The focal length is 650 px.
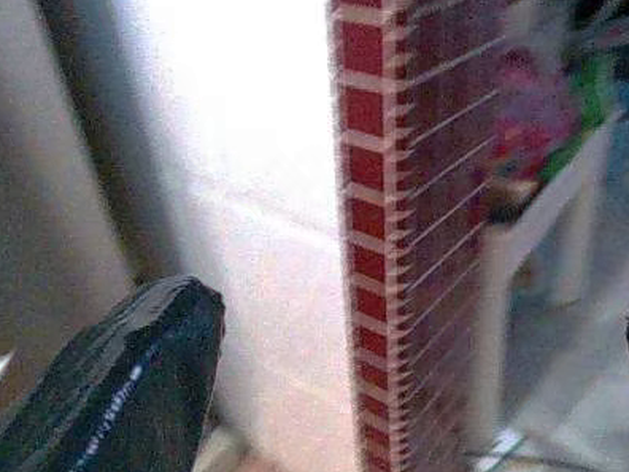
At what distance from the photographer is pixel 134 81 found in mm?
697

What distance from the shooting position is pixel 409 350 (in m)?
0.603

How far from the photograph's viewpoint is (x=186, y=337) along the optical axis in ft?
0.274

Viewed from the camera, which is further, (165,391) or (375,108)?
(375,108)

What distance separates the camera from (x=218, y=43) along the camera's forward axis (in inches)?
22.78

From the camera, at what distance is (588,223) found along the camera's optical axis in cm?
104.6

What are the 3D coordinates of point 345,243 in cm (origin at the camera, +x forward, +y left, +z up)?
(57.9, -2.9, -0.7)

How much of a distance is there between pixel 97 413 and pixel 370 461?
72.2 centimetres

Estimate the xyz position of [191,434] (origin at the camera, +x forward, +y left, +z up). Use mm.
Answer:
(88, 17, -27)

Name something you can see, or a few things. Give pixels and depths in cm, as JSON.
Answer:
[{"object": "small white table", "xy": [545, 210], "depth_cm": 85.3}]

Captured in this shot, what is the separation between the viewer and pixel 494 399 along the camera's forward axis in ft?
2.880

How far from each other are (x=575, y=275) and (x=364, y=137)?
2.445 ft

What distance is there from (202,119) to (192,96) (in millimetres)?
24

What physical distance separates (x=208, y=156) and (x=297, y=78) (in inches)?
7.08

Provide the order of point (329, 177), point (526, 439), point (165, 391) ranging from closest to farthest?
1. point (165, 391)
2. point (329, 177)
3. point (526, 439)

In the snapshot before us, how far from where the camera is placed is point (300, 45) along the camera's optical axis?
0.508 meters

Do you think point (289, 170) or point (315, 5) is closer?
point (315, 5)

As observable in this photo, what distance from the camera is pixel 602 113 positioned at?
3.126 feet
